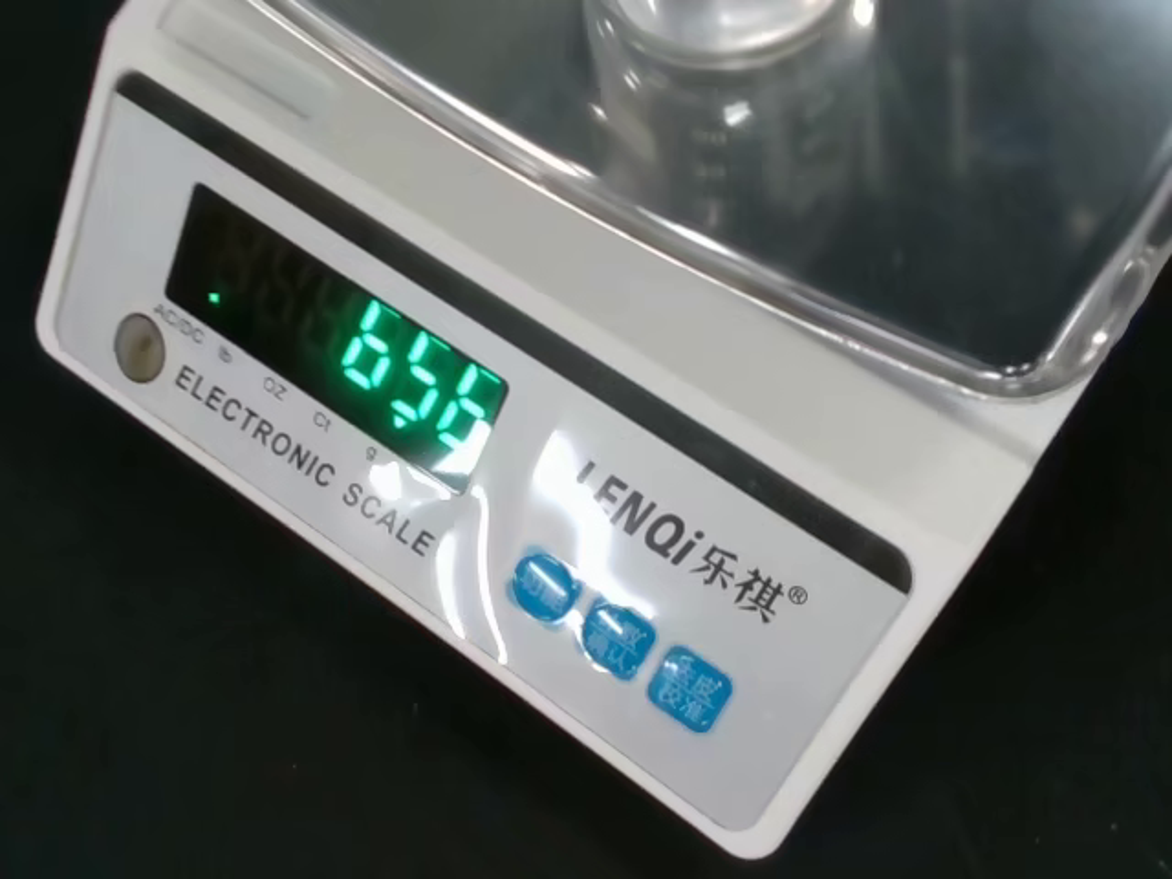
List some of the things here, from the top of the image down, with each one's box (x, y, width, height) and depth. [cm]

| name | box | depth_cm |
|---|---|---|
| white electronic scale | [38, 0, 1134, 857] | 19.0 |
| clear glass container | [251, 0, 921, 397] | 17.1 |

